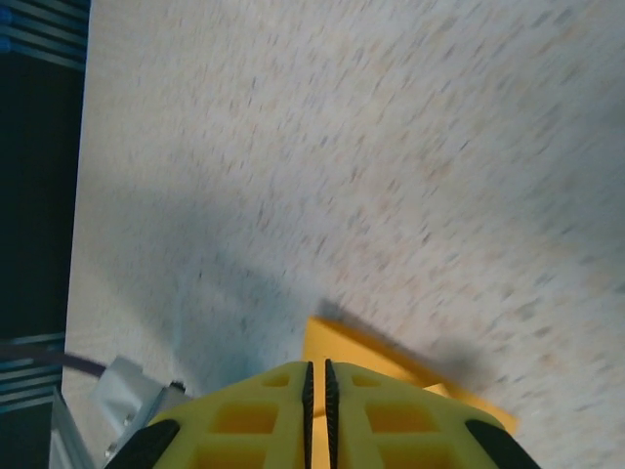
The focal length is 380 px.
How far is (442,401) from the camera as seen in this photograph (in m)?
0.069

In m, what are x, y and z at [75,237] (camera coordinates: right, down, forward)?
(-0.353, -0.001, 0.562)

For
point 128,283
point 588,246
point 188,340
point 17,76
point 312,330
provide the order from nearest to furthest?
point 588,246 → point 312,330 → point 188,340 → point 128,283 → point 17,76

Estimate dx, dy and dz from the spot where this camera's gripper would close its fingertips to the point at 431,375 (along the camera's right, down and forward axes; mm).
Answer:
(45, 20, 58)

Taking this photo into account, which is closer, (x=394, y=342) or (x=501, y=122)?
(x=501, y=122)

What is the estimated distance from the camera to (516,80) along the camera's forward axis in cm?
13.1

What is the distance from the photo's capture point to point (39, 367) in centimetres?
60.8

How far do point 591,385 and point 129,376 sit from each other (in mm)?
187

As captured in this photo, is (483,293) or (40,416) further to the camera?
(40,416)

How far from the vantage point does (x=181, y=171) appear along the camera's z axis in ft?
1.032

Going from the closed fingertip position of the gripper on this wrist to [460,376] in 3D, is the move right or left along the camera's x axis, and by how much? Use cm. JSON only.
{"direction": "right", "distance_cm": 5.4}

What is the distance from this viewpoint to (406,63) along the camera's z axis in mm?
163

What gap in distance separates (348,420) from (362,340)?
4.41 inches

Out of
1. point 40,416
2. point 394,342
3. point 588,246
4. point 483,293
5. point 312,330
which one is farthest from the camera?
point 40,416

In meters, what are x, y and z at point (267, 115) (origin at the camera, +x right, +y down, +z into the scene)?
(-0.029, -0.075, 0.233)

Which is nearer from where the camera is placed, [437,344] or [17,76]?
[437,344]

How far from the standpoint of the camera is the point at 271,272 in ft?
0.740

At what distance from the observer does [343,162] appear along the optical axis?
0.617 ft

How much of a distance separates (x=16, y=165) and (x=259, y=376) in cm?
63.0

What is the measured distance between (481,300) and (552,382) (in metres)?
0.033

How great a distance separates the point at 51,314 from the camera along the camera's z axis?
1.970 feet

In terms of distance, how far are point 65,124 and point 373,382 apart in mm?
641

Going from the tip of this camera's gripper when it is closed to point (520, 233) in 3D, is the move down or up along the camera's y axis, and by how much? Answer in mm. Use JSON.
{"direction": "up", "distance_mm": 36}

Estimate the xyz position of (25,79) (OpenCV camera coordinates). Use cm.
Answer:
(-39.9, -22.0, 52.5)

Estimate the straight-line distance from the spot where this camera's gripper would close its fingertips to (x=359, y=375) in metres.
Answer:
0.016

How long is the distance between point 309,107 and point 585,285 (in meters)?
0.151

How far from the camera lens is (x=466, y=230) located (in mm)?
143
